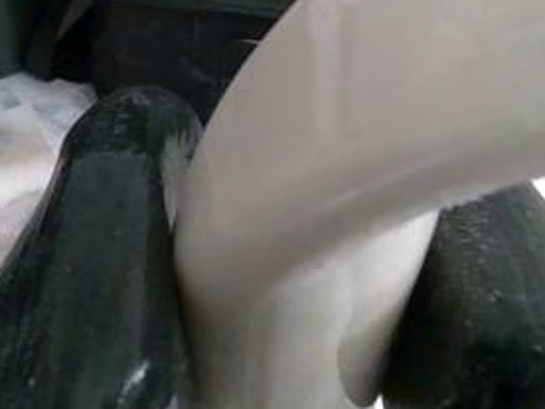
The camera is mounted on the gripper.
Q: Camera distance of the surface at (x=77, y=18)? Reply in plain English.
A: 108.4 cm, roughly.
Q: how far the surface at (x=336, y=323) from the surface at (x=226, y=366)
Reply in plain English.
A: Around 1.1 cm.
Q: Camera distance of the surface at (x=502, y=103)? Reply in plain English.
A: 7.0 cm from the camera.
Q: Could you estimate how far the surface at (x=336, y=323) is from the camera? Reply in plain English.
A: The camera is 6.7 cm from the surface at (x=336, y=323).
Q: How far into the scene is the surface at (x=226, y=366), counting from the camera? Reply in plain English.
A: Somewhere near 7.2 cm.
